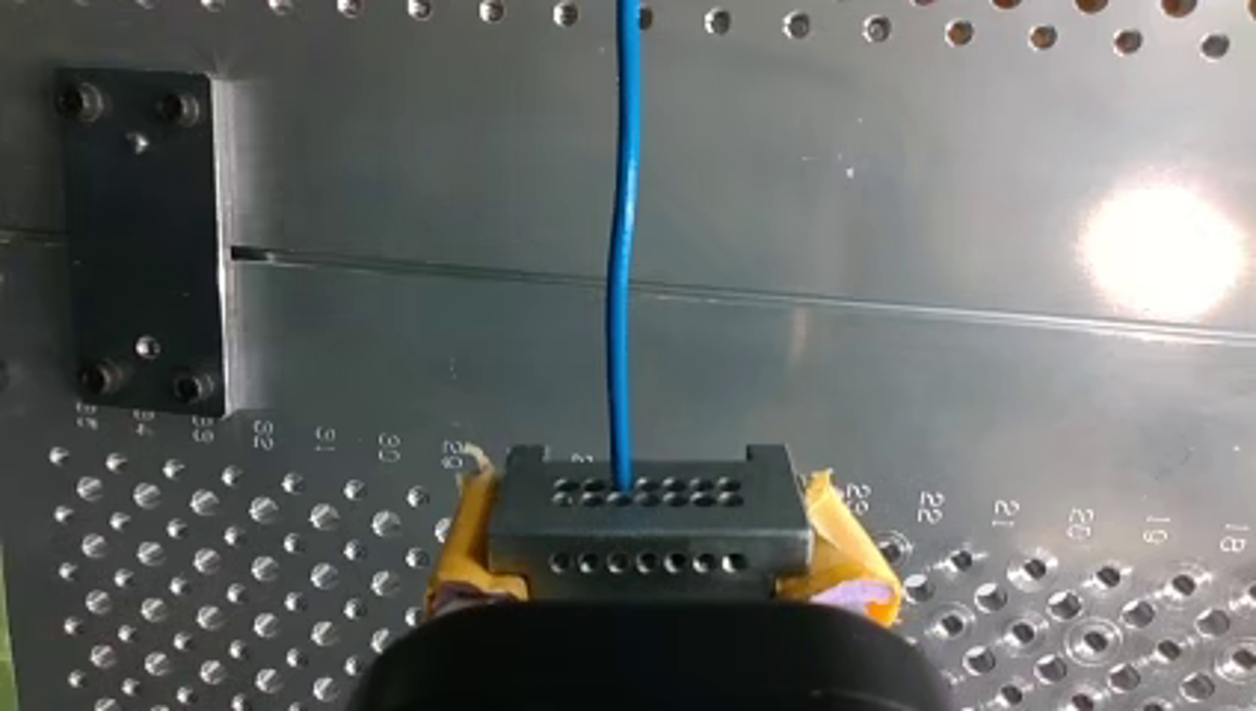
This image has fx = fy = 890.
- distance from camera to the black plate: 26.3 centimetres
- the black plate overall length: 9.9 centimetres
